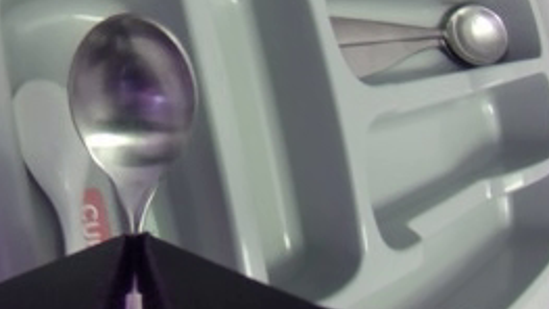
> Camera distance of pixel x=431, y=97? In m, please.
0.251
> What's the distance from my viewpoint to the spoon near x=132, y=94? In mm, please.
102
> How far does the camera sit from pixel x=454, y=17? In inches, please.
11.8
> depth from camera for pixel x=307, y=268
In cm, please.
17.5
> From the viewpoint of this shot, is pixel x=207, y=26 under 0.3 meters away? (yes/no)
yes
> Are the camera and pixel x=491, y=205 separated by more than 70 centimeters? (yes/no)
no
